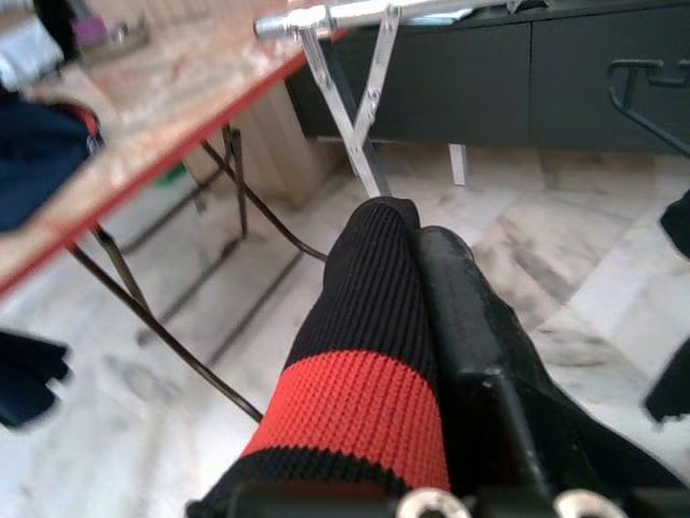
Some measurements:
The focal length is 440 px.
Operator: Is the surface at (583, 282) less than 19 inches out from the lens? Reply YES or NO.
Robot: NO.
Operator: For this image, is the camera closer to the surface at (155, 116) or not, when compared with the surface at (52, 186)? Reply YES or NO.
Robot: NO.
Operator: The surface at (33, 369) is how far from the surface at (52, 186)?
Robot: About 10.1 inches.
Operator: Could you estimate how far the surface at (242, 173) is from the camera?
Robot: About 42.6 inches.
